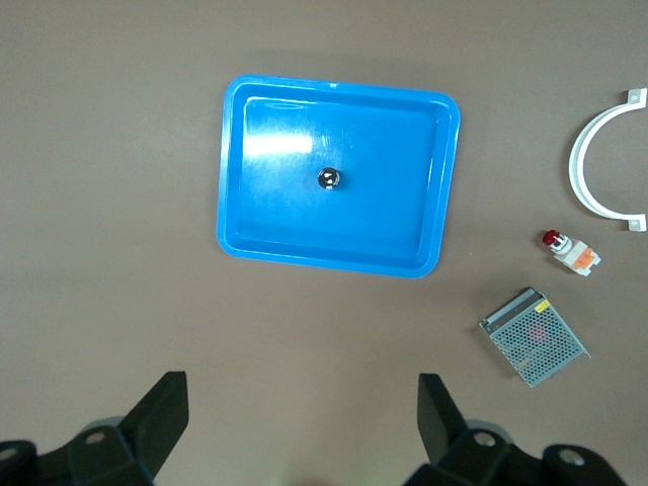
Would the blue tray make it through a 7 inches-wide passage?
nope
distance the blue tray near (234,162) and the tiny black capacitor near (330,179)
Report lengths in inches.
6.0
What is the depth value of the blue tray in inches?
23.1
